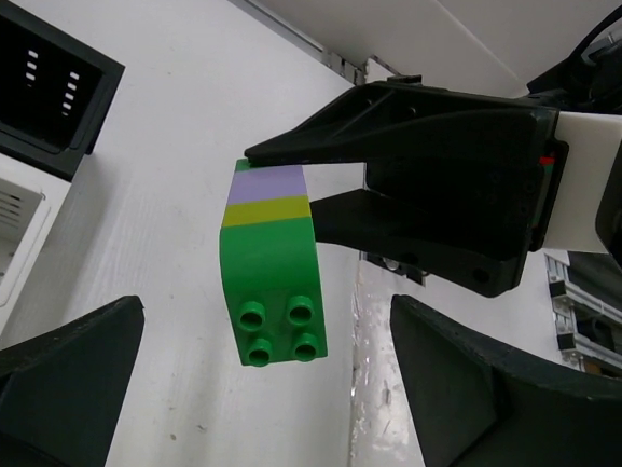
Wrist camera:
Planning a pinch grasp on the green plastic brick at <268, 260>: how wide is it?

0.031 meters, roughly.

